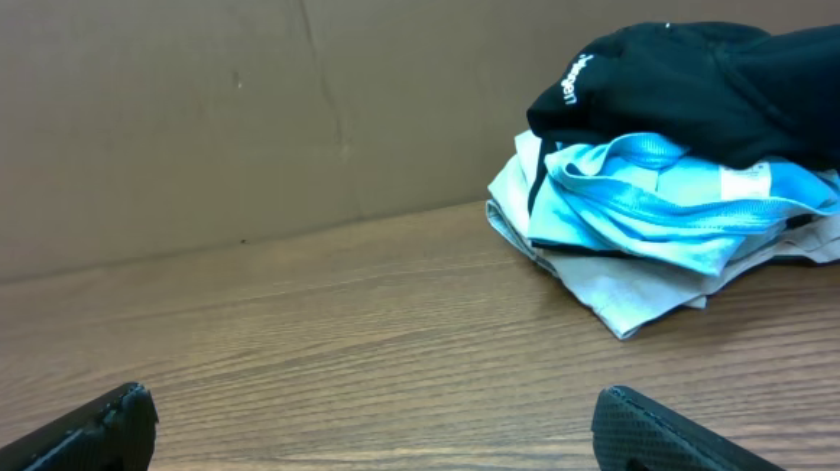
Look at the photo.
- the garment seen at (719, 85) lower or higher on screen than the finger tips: higher
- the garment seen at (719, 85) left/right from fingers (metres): right 0.22
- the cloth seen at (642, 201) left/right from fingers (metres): right 0.18
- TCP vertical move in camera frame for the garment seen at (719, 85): up
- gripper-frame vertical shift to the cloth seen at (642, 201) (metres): down 0.04
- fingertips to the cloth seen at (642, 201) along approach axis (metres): 0.23
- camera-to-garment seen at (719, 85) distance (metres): 0.30
